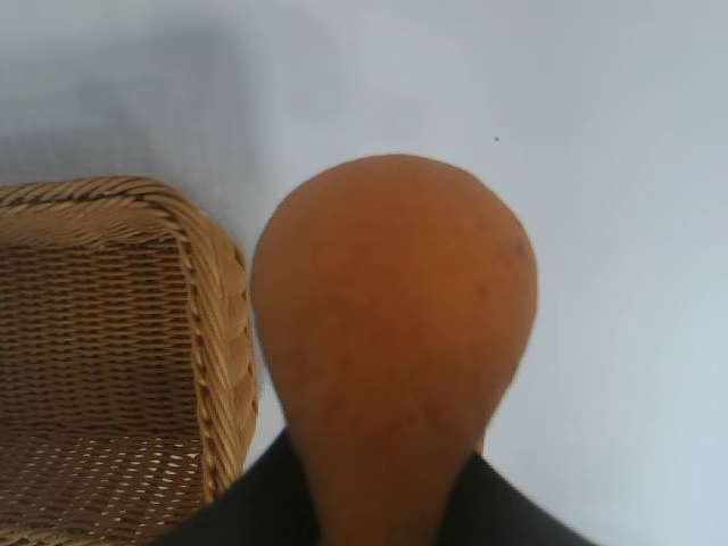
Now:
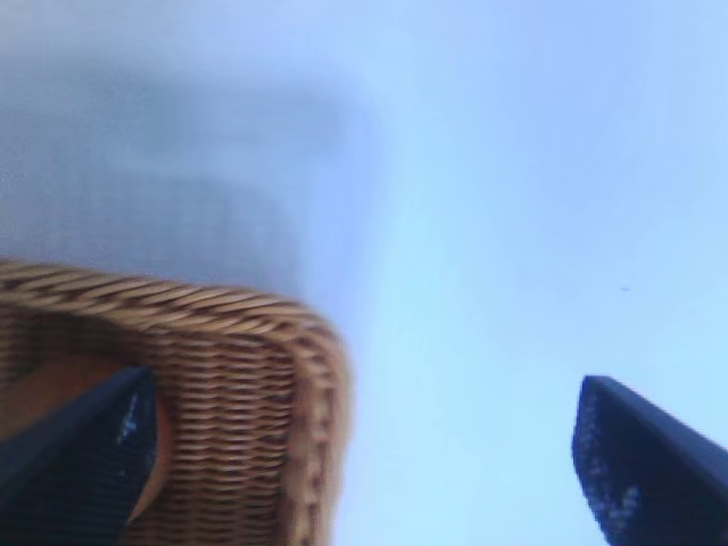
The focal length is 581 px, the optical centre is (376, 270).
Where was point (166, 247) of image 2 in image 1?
hidden
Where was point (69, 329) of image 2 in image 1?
[42, 255]
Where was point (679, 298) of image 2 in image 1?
[551, 126]
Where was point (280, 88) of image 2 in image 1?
[163, 20]
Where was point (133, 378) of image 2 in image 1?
on the gripper
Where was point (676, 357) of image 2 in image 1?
[558, 184]
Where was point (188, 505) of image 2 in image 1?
[156, 385]
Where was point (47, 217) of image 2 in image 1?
[15, 172]
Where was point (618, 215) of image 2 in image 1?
[476, 60]
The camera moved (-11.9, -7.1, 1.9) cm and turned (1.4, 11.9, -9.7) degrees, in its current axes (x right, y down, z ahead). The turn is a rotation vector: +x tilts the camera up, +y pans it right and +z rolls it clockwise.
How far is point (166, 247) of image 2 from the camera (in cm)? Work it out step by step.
Match in image 1: hidden, so can't triangulate
Depth by eye ≈ 30.2 cm
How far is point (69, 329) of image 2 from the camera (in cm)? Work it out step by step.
Match in image 1: (42, 255)
Lens distortion: small
Without the rotation = (42, 255) rotated by (-1.4, -11.9, 9.7) degrees = (-134, 192)
Parallax in x = -134 − 69 = -203 px
Pixels from centre = -134 − 376 = -510 px
Depth = (focal length × move right − pixels from centre × move ahead) ÷ parallax = (581 × (-11.9) − (-510) × 1.9) ÷ (-203) = (-6913.9 − (-969)) ÷ (-203) = -5944.9 ÷ (-203) = 29.3 cm
